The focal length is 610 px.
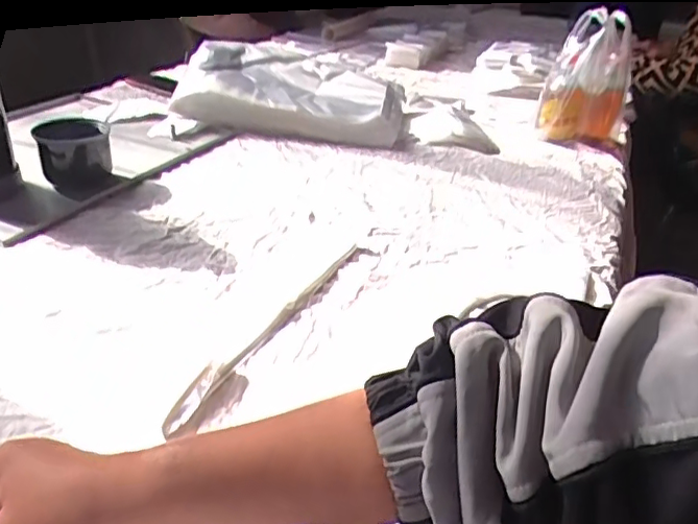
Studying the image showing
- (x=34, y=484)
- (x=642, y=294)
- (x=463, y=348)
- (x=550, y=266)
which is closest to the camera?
(x=642, y=294)

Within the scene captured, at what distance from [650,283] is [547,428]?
0.249 ft

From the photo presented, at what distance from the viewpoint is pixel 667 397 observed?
0.224m

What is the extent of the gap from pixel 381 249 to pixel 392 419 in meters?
0.407

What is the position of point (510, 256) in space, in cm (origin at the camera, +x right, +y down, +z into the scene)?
(19.3, -0.7, 72.2)

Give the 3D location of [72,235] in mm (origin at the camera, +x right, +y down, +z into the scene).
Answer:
(-309, -30, 677)

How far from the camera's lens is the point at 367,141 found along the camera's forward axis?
3.291 ft

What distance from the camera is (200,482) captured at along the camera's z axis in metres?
0.296

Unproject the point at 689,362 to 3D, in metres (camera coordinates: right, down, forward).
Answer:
(0.124, 0.037, 0.221)

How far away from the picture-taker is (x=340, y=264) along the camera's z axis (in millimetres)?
652

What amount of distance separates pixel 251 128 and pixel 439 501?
822 millimetres

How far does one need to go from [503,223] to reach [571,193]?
0.617 feet

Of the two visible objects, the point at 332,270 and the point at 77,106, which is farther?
the point at 77,106

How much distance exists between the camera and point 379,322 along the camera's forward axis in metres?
0.616

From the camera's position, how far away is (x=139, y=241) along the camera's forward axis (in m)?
0.681

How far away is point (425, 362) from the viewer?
0.278 m

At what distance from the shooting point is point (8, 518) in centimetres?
30.0

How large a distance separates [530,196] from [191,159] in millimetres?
494

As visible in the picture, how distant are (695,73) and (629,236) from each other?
818 millimetres

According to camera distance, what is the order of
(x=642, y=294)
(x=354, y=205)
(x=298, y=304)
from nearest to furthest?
(x=642, y=294), (x=298, y=304), (x=354, y=205)

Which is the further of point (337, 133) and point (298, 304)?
point (337, 133)

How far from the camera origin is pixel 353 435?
0.296m

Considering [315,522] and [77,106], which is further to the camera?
[77,106]
